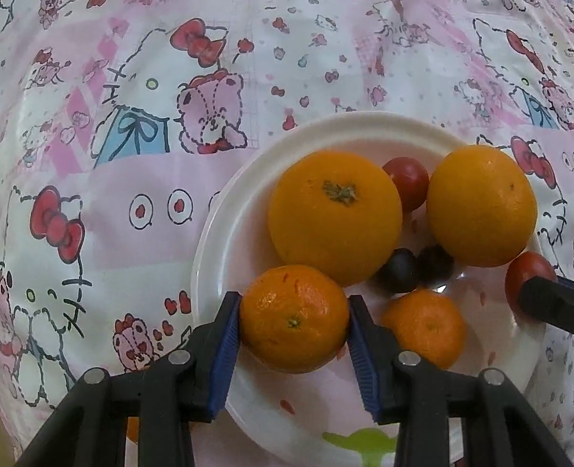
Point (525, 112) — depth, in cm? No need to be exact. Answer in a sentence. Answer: Point (525, 112) sits 17 centimeters from the camera.
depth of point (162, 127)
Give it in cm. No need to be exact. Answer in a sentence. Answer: In camera coordinates, point (162, 127) has a depth of 16 centimeters.
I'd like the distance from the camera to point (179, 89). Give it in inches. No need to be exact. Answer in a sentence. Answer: The distance from the camera to point (179, 89) is 7 inches.
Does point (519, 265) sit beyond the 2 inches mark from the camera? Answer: Yes.
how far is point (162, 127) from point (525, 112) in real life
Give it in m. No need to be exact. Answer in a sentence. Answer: The vector from point (525, 112) to point (162, 127) has a length of 0.28 meters.
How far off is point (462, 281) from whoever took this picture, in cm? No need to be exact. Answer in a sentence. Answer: From where the picture was taken, point (462, 281) is about 15 centimeters away.
